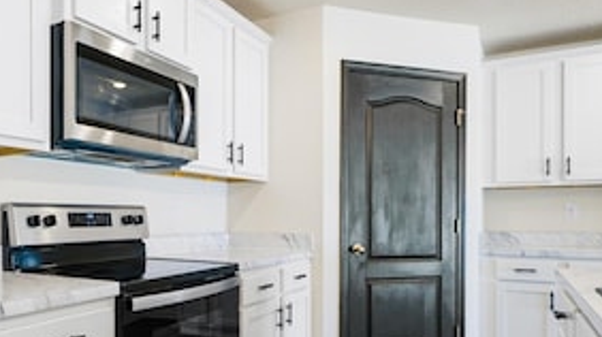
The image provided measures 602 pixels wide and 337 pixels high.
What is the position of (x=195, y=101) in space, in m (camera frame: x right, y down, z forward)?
(-0.51, -0.30, 2.34)

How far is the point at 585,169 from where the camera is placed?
11.8 feet

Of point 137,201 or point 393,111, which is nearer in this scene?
point 137,201

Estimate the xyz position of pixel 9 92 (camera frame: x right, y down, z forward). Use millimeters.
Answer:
(-941, -239, 1552)

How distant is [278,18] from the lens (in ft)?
11.0

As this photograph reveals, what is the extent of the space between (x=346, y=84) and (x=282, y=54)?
458 millimetres

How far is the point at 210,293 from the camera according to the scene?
1.89 m

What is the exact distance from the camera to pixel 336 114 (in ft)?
10.4

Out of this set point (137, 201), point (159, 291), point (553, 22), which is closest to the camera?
point (159, 291)

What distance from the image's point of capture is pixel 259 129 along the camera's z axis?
10.3ft

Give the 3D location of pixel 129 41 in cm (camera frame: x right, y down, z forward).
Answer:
(-69, -49, 198)

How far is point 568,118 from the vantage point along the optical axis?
364 centimetres

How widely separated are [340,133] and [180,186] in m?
1.04

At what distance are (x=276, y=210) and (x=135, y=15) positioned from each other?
1.54m

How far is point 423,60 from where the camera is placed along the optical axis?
11.4 feet

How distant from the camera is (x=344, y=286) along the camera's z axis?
3081 millimetres

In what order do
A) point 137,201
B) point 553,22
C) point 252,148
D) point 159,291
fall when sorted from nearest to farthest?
point 159,291
point 137,201
point 252,148
point 553,22

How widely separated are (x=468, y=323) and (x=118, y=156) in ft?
8.33

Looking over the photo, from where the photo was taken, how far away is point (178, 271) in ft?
5.90

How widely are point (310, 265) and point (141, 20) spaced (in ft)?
5.60

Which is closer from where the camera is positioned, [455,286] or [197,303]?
[197,303]

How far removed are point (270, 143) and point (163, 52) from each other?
1.20m
